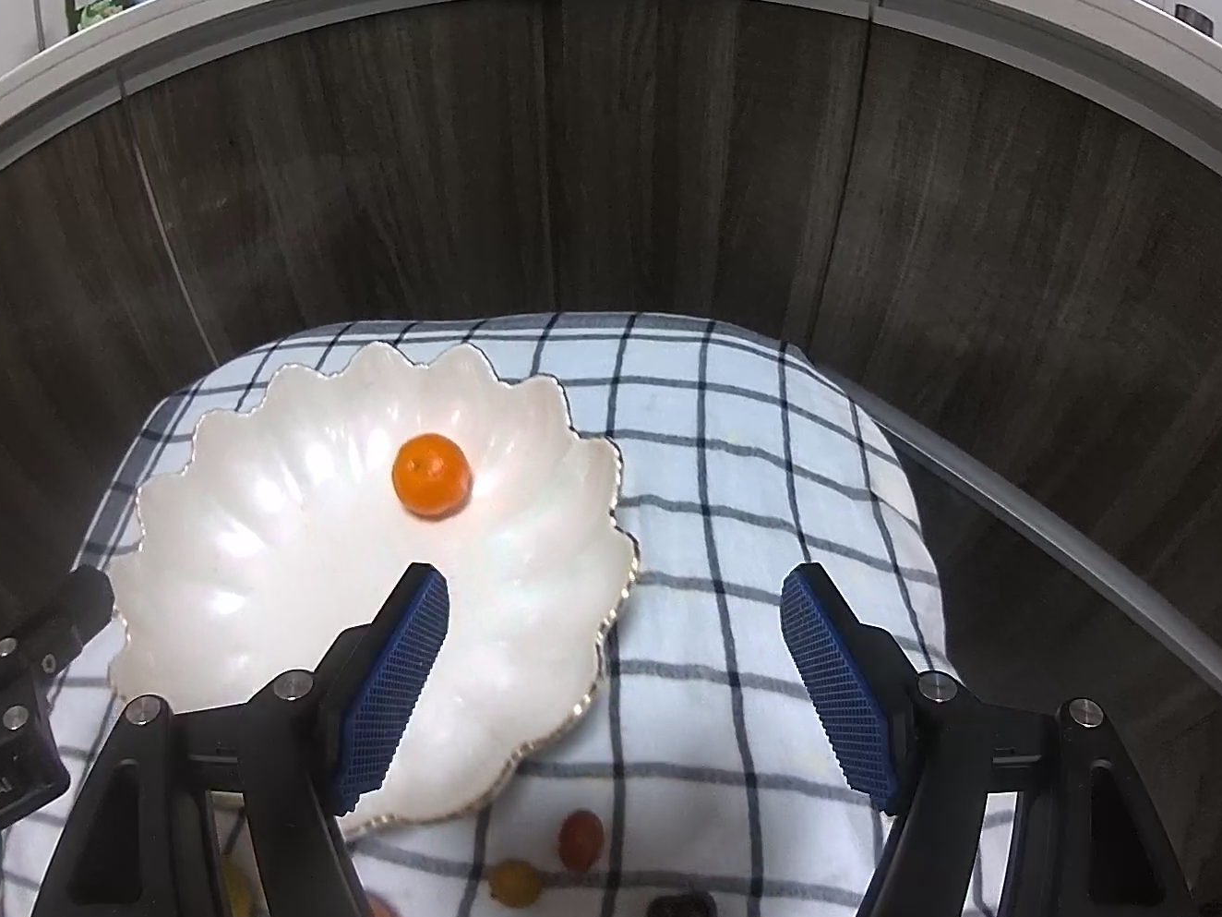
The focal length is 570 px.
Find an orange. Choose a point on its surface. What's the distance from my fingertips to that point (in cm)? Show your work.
Where the fingertips would meet: at (617, 571), depth ≈ 12.9 cm
Orange: at (429, 472), depth ≈ 30.4 cm
Ahead = object depth - fingertip depth = 30.4 - 12.9 = 17.5 cm
Right of the fingertips ≈ -10.3 cm
Down from the fingertips ≈ -0.5 cm
Straight-line distance = √(ahead² + right² + down²) = √(17.5² + (-10.3)² + (-0.5)²) = 20.3 cm
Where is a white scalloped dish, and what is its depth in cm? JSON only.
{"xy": [281, 538], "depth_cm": 30.2}
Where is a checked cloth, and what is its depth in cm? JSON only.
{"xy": [700, 755], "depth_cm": 22.6}
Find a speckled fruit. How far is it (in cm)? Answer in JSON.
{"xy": [583, 835], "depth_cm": 19.0}
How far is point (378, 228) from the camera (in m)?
0.549
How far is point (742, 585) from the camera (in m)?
0.292
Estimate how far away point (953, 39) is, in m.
0.264
